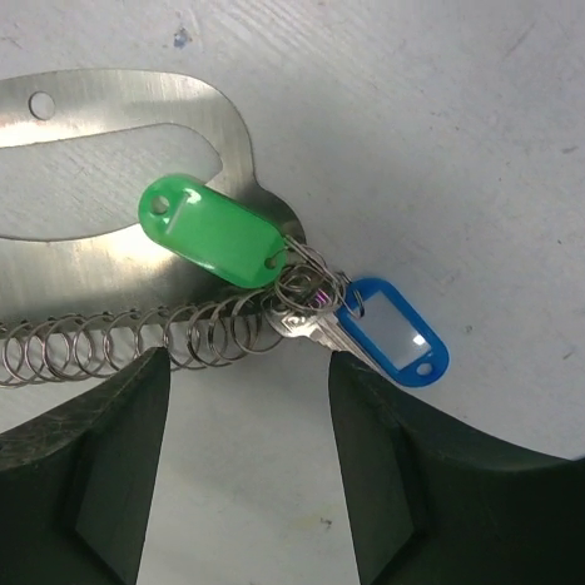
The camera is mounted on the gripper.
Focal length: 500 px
Query: Moving the center of a region of interest from the green tag located at (211, 232) over to the small silver key located at (313, 331), is the horizontal move to the left or right?
(1) right (2) left
Result: 1
Query: One person says the green tag located at (211, 232) is left of the blue tag located at (396, 330) in the camera view; another says right. Which word did the mistaken person use: left or right?
(1) right (2) left
Result: 1
Query: If grasping right here misses the blue tag located at (396, 330), should the retry be further to the right or left in the camera view?
(1) left (2) right
Result: 2
